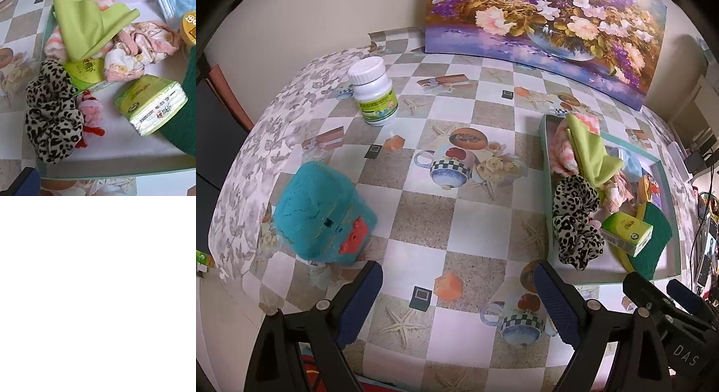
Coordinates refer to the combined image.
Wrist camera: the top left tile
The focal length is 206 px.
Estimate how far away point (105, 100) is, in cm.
22.3
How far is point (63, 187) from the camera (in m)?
0.202
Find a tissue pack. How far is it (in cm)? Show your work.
Position in the image: (151, 104)
Opposite edges: (128, 121), (175, 81)
Size in pixels = √((175 - 128)² + (121 - 81)²) = 62 px
Actual size ≈ 4.6 cm
Distance = focal length × actual size / size in pixels = 206 × 4.6 / 62 = 15.3 cm
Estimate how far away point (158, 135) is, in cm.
20.3
